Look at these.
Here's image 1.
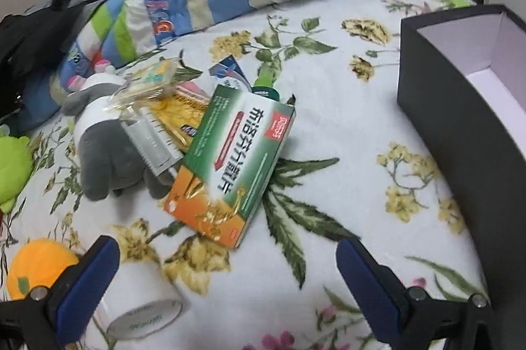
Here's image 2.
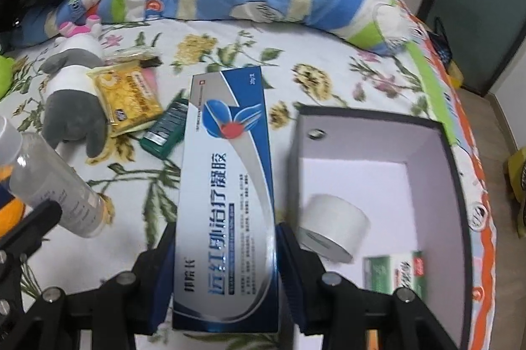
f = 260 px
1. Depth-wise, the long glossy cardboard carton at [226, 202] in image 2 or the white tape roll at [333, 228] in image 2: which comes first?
The long glossy cardboard carton
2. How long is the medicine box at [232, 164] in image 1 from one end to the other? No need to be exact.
About 0.15 m
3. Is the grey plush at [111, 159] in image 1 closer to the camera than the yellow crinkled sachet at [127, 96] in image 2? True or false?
True
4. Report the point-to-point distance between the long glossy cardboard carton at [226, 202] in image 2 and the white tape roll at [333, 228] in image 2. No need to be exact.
About 0.17 m
